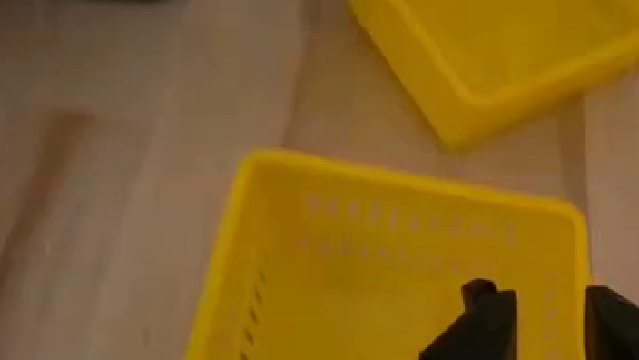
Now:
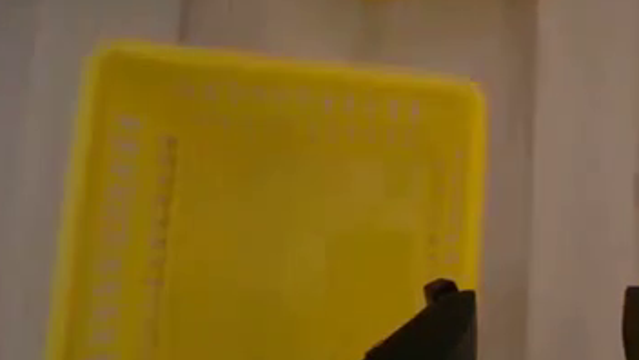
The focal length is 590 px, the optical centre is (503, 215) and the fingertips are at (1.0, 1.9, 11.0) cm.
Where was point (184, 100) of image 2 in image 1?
[304, 213]
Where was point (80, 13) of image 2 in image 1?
[193, 148]
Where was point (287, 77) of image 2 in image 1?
[413, 192]
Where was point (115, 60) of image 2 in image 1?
[264, 165]
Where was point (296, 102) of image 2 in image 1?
[408, 220]
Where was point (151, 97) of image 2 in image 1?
[278, 206]
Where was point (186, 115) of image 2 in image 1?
[308, 227]
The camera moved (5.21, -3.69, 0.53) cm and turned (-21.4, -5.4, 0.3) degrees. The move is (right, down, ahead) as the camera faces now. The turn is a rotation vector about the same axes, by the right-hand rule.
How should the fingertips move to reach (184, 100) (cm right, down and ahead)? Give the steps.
Match in image 1: (304, 213)
Lens distortion: small
Corrected for the turn = (304, 213) rotated by (21.4, 5.4, -0.3) degrees = (352, -14)
Shift in x = 352 − 184 = 168 px
Pixels from centre = 352 − 503 = -151 px
Depth = (focal length × move right − pixels from centre × move ahead) ÷ shift = (590 × 5.21 − (-151) × 0.53) ÷ 168 = (3073.9 − (-80.03)) ÷ 168 = 3153.93 ÷ 168 = 18.8 cm
Right of the camera = (x − centre x) × depth ÷ focal length = (184 − 503) × 18.8 ÷ 590 = -10.2 cm
Down from the camera = (y − centre y) × depth ÷ focal length = (100 − 215) × 18.8 ÷ 590 = -3.7 cm
From the fingertips = (right, down, depth) − fingertips = (-10.2, -3.7, 18.8) − (1.0, 1.9, 11.0) = (-11.2, -5.6, 7.8) cm
Between the fingers? no
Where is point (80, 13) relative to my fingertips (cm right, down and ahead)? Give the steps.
Match in image 1: (193, 148)
Lens distortion: small
Corrected for the turn = (193, 148) rotated by (21.4, 5.4, -0.3) degrees = (228, -86)
Shift in x = 228 − 80 = 148 px
Pixels from centre = 228 − 503 = -275 px
Depth = (focal length × move right − pixels from centre × move ahead) ÷ shift = (590 × 5.21 − (-275) × 0.53) ÷ 148 = (3073.9 − (-145.75)) ÷ 148 = 3219.65 ÷ 148 = 21.8 cm
Right of the camera ≈ -15.9 cm
Down from the camera ≈ -7.5 cm
From the fingertips = (right, down, depth) − fingertips = (-15.9, -7.5, 21.8) − (1.0, 1.9, 11.0) = (-16.9, -9.4, 10.8) cm
Between the fingers? no
